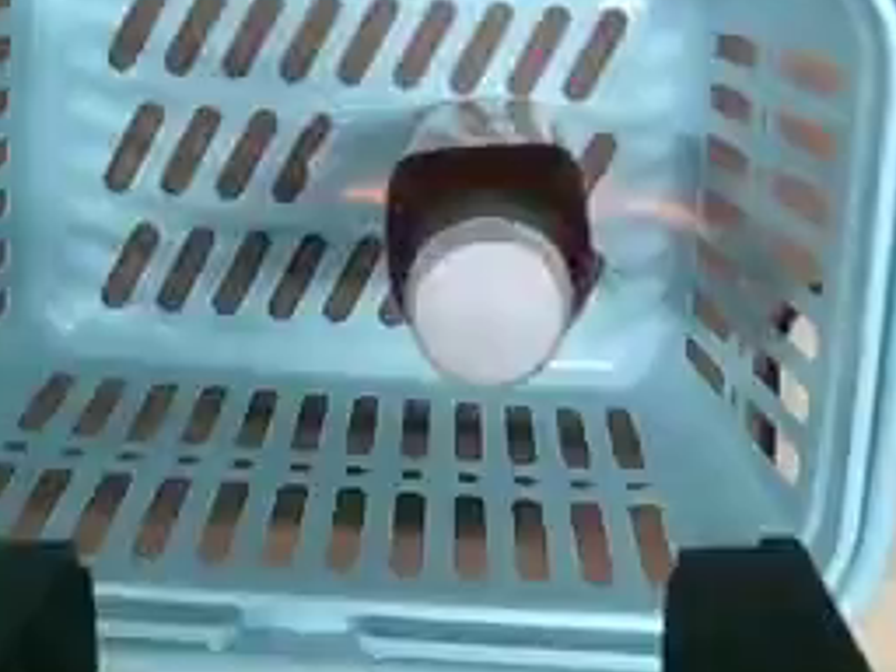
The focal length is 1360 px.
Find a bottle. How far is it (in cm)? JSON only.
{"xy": [495, 257], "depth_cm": 32.6}
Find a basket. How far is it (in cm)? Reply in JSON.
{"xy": [57, 71], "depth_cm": 51.5}
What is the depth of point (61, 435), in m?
0.462
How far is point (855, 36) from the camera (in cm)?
36.3
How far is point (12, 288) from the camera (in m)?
0.511
